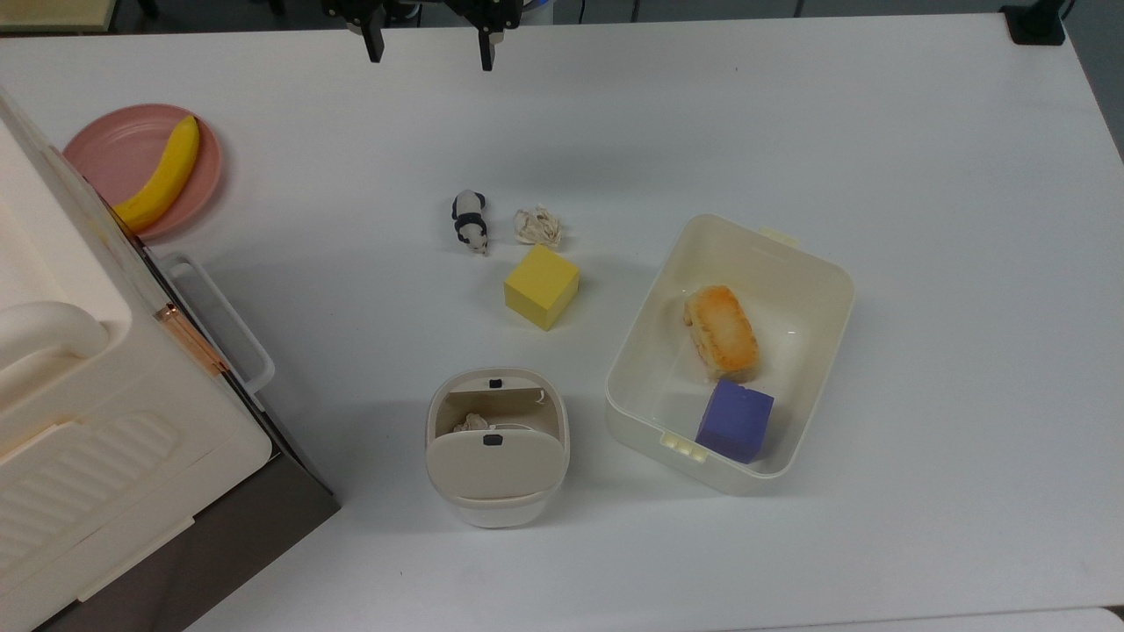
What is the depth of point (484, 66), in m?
0.627
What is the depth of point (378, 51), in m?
0.639
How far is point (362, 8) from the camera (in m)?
0.590
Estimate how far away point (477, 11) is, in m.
0.581
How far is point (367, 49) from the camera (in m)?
0.626
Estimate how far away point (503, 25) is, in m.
0.588
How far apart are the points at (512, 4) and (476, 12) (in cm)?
2.8
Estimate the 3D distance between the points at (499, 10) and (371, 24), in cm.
11.0
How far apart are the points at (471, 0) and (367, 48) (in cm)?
10.3
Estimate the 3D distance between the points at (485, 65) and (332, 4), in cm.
12.2
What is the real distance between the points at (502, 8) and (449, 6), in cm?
3.9
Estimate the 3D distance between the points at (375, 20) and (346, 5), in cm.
3.1
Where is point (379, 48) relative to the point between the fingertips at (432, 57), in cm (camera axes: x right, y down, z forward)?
-4.3, -0.7, -0.2
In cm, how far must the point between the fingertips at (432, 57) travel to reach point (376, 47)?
4.5
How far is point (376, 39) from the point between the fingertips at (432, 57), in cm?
4.6
